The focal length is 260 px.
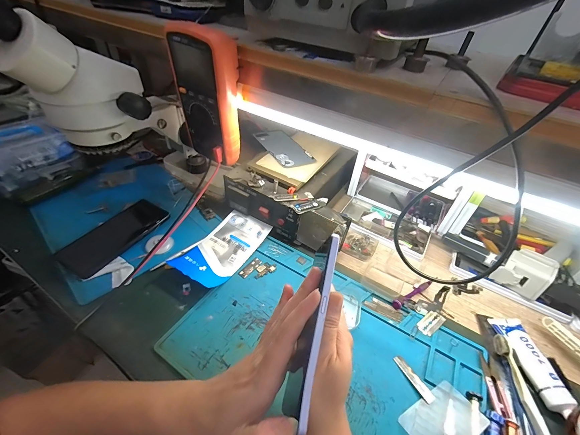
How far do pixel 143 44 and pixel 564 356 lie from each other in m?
1.039

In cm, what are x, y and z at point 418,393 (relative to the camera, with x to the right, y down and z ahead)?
(15.6, 21.3, 32.0)

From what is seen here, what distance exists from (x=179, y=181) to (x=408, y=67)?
0.480 metres

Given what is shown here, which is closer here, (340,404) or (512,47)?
(340,404)

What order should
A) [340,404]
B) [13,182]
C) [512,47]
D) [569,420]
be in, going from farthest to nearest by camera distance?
[13,182]
[512,47]
[569,420]
[340,404]

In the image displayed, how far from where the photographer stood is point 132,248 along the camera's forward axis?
17.52 inches

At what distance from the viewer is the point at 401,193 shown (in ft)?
2.069

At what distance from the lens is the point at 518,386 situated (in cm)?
32.5

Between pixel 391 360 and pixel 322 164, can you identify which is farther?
pixel 322 164

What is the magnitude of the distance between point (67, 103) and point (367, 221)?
0.511 m

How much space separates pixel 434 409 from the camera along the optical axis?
0.308m

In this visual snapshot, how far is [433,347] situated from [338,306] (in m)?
0.213

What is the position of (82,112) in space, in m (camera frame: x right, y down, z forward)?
(-0.273, -0.138, 0.346)

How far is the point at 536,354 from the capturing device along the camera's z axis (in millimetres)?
348

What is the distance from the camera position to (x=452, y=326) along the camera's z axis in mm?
396

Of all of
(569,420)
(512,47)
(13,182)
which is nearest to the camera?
(569,420)

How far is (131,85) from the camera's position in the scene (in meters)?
0.362

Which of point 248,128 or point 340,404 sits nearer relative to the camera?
point 340,404

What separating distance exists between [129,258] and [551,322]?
646 mm

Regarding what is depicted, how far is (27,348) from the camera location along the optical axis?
1.010m

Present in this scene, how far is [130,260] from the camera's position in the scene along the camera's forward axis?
1.399 ft

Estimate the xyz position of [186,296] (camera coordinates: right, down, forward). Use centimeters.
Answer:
(-15.6, 11.9, 39.7)

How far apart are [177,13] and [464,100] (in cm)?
42.5
